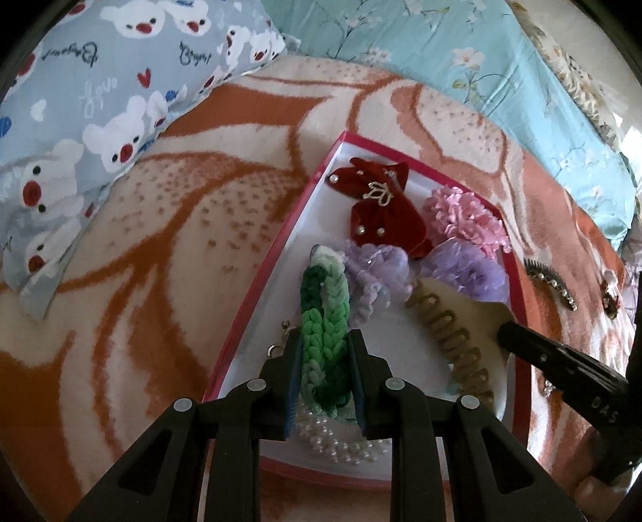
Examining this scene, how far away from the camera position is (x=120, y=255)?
0.136 metres

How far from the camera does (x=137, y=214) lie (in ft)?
0.510

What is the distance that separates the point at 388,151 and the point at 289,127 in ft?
0.392

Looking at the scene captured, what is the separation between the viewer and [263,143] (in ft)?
0.760

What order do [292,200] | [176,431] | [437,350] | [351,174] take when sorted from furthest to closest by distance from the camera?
[351,174] > [292,200] > [437,350] > [176,431]

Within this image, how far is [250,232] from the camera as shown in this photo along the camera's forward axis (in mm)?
173

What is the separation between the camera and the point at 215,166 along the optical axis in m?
0.198

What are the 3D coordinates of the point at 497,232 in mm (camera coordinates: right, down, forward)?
(168, -42, 198)

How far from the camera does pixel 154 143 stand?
0.654ft

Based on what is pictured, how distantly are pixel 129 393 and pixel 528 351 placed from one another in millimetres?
240

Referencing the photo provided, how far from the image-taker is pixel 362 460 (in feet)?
0.341

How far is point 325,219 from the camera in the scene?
0.194 metres

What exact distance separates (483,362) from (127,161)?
0.337 meters

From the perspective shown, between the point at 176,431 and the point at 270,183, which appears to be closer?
the point at 176,431

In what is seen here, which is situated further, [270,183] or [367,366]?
[270,183]

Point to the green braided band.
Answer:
[323,317]

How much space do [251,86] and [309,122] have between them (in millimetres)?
129

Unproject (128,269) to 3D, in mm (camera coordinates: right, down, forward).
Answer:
(-137, -4, 133)
